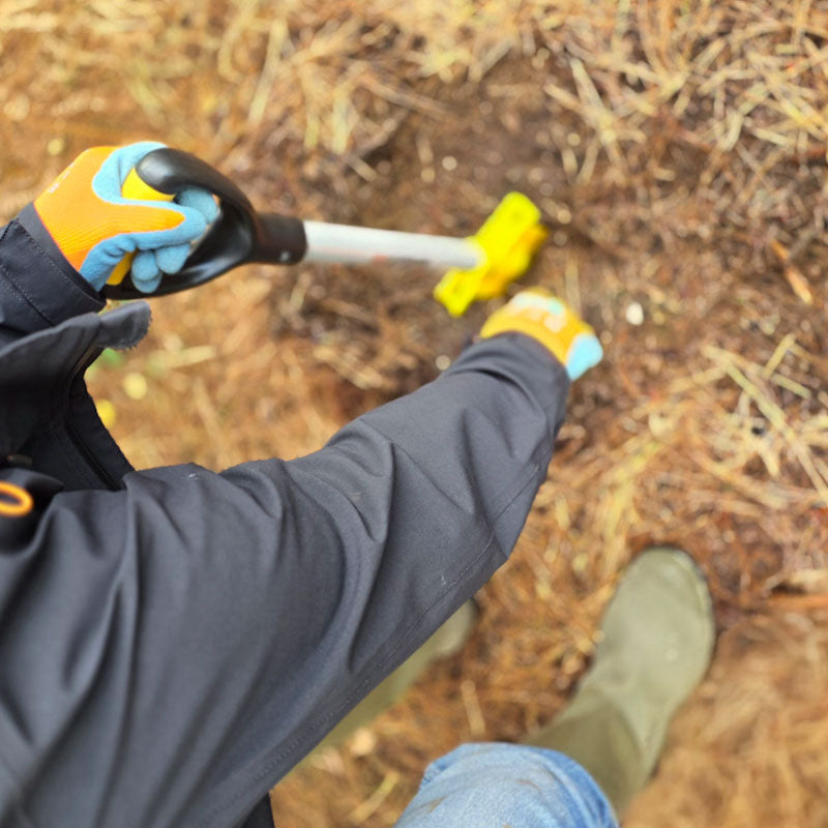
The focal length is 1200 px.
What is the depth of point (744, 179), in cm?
126.3
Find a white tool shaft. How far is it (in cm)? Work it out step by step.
Location: (385, 246)
Edges: (306, 238), (482, 255)
Span in the image = √((482 − 306)² + (255 − 238)²) = 177 px
True span ≈ 18.5 cm
Distance = focal length × true span / span in the image = 1200 × 18.5 / 177 = 125.4 cm
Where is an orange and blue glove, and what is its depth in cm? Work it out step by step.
Location: (121, 217)
Edges: (38, 197), (196, 238)
Span in the image = √((196 − 38)² + (238 − 197)²) = 163 px
True span ≈ 13.4 cm
Distance = focal length × true span / span in the image = 1200 × 13.4 / 163 = 98.7 cm
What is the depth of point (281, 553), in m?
0.890
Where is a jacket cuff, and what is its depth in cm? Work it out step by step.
Location: (43, 272)
Edges: (8, 225), (76, 315)
Span in the image = √((76 − 8)² + (315 − 225)²) = 113 px
True span ≈ 8.9 cm
Distance = focal length × true span / span in the image = 1200 × 8.9 / 113 = 94.5 cm
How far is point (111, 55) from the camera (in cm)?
165.3
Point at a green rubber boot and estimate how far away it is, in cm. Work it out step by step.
Location: (637, 675)
Edges: (595, 780), (684, 553)
Span in the image = √((684 − 595)² + (780 − 553)²) = 244 px
True span ≈ 28.6 cm
Distance = focal length × true span / span in the image = 1200 × 28.6 / 244 = 140.7 cm
